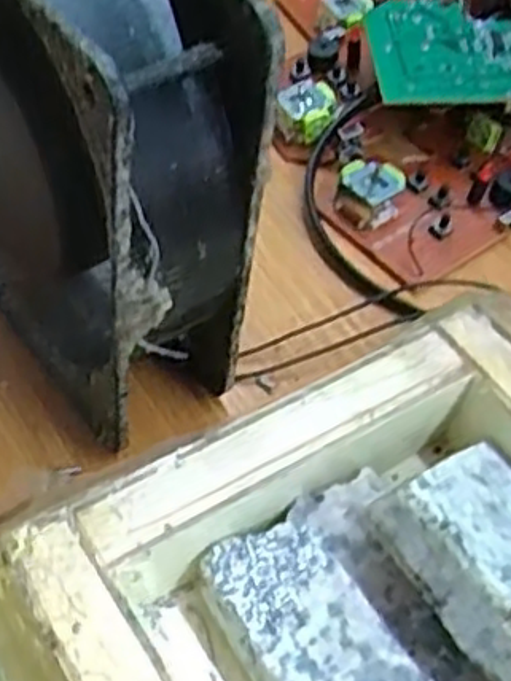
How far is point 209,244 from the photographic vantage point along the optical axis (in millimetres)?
220

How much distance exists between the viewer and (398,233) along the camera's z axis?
12.21 inches

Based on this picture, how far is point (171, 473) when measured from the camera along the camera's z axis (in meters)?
0.200

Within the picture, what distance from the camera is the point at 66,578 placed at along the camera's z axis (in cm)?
18.2

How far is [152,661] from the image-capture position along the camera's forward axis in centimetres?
17.4

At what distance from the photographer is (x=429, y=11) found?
1.115 ft

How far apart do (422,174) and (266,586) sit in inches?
6.78

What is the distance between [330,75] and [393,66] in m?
0.033

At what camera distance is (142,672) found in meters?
0.172

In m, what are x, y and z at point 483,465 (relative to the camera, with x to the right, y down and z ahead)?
(0.052, 0.029, 0.220)

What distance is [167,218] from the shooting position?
0.212m

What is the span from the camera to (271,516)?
21.5cm

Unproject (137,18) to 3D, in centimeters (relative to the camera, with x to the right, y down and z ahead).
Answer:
(-2.4, -6.5, 18.4)

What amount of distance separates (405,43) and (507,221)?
0.072 meters

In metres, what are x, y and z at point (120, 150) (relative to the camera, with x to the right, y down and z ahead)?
(-0.024, -0.034, 0.163)
